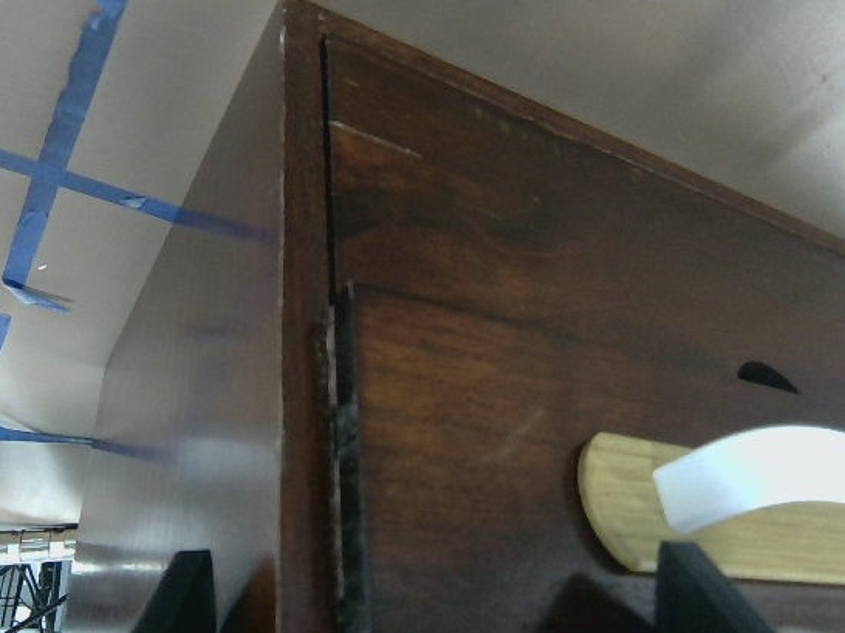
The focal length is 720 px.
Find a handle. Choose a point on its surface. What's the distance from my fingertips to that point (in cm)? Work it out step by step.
Where the fingertips would meet: at (429, 565), depth ~ 16.0 cm
Handle: at (773, 477), depth ~ 16.5 cm
Forward = object depth - fingertip depth = 16.5 - 16.0 = 0.5 cm
Right of the fingertips ~ 8.0 cm
Down from the fingertips ~ -1.9 cm
Total distance = sqrt(forward**2 + right**2 + down**2) = sqrt(0.5**2 + 8.0**2 + (-1.9)**2) = 8.2 cm
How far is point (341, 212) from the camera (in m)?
0.173
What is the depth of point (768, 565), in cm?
17.5
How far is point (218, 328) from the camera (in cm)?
19.2
